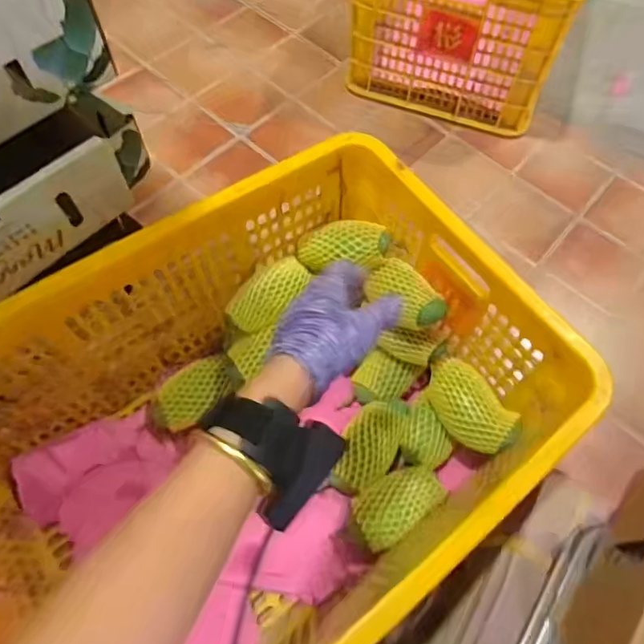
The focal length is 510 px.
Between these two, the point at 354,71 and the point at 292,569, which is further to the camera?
the point at 354,71

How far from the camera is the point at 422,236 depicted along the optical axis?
1.977 ft

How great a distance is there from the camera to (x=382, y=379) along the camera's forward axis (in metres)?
0.716

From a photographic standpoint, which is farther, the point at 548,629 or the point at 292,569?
the point at 292,569

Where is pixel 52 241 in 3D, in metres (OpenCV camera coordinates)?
(-0.300, -0.092, 0.582)

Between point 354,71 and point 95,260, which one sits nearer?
point 95,260

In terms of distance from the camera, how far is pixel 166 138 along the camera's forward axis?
1.003 metres

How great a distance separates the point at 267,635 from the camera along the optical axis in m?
0.652

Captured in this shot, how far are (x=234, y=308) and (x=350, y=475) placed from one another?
0.860ft

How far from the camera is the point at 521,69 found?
865 millimetres

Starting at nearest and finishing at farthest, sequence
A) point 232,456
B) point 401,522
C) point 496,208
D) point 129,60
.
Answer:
point 232,456 → point 401,522 → point 496,208 → point 129,60

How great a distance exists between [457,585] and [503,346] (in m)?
0.318

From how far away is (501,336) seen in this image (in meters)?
0.571

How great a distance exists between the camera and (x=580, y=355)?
0.467 metres

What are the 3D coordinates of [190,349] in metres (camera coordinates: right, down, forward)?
(-0.187, 0.036, 0.751)

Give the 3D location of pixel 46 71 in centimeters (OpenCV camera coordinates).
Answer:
(-28.0, -25.8, 51.5)

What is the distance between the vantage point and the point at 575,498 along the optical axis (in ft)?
1.780

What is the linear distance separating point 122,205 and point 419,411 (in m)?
0.466

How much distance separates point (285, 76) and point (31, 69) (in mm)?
702

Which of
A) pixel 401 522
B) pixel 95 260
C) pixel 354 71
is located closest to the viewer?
pixel 95 260

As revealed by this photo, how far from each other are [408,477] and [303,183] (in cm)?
39.1

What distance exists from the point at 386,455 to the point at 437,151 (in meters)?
0.611

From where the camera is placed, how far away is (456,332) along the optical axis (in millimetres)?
652
